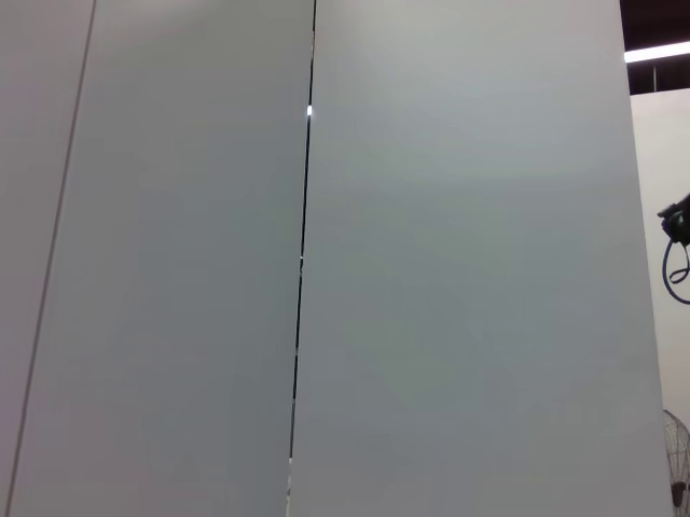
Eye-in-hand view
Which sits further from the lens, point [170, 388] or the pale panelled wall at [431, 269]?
The pale panelled wall at [431, 269]
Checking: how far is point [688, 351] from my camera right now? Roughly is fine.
~2396 mm
